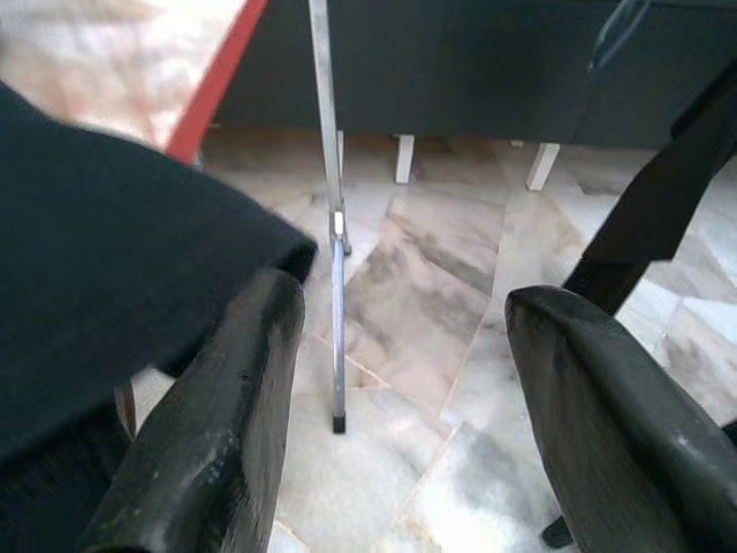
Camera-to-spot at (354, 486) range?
The spot at (354, 486) sits about 77.4 cm away.
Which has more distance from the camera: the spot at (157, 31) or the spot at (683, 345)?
the spot at (683, 345)
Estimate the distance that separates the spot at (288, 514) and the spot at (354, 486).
The distance is about 11.1 cm.
